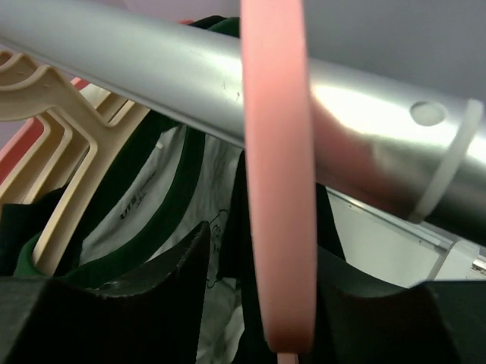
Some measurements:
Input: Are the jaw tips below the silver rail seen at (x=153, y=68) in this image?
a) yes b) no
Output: a)
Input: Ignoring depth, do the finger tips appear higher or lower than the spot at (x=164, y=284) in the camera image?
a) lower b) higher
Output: b)
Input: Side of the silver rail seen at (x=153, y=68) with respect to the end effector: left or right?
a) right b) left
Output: b)
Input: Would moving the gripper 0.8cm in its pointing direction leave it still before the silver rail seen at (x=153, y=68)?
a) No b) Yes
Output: b)
